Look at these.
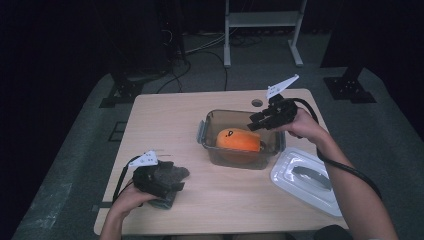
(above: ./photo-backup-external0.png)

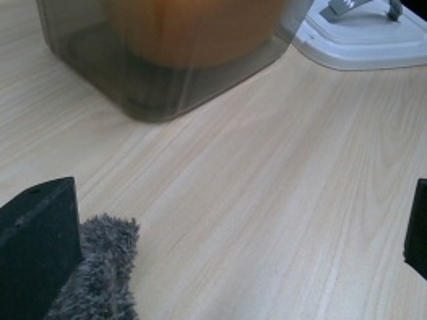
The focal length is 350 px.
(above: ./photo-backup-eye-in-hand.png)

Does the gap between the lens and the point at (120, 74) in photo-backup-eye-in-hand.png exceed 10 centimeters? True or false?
true
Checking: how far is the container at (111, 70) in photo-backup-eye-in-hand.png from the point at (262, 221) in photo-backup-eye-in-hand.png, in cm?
about 13.5 centimeters
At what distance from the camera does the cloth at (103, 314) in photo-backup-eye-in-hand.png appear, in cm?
about 11.8 centimeters
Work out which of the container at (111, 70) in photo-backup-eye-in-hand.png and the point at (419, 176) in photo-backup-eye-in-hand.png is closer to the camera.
the container at (111, 70) in photo-backup-eye-in-hand.png
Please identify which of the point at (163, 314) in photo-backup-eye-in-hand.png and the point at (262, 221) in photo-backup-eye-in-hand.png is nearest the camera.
the point at (163, 314) in photo-backup-eye-in-hand.png
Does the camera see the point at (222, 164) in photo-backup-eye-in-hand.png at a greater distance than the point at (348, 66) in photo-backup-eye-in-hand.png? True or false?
false
